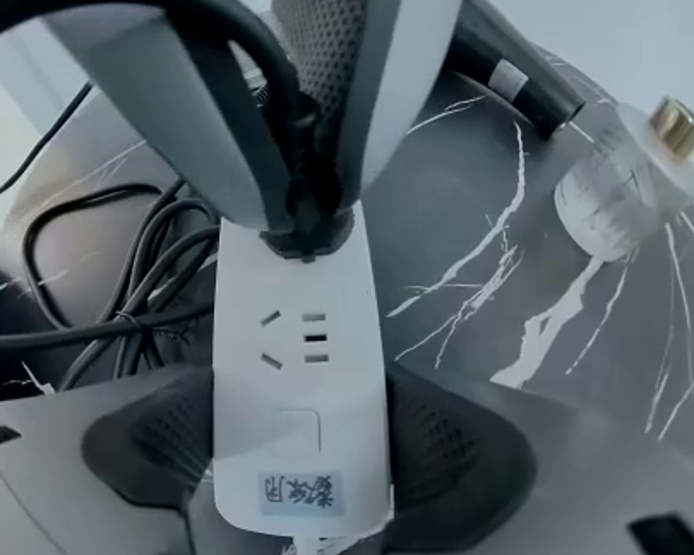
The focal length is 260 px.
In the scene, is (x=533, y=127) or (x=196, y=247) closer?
(x=196, y=247)

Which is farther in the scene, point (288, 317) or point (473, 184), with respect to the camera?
point (473, 184)

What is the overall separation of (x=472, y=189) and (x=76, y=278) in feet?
0.849

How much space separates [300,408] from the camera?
0.080 m

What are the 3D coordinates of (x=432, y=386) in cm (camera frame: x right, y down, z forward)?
(2.4, 3.1, 7.1)

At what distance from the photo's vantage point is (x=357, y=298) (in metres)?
0.092

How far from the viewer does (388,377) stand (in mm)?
87

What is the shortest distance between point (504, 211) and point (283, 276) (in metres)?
0.137

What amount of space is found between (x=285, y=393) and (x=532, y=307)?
4.94 inches

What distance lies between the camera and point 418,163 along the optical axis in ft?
0.512

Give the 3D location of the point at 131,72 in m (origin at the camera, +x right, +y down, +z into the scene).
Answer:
(-0.033, -0.032, 0.024)

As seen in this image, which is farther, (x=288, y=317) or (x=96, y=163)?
(x=96, y=163)

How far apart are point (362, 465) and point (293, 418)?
26mm

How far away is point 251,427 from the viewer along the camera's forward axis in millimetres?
76

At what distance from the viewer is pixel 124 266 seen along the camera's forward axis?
118 millimetres

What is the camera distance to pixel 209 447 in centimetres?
7.3

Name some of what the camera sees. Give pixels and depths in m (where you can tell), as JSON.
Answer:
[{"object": "black plug", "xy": [309, 226]}, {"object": "white power strip", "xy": [299, 372], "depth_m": 0.083}]

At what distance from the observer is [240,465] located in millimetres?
73
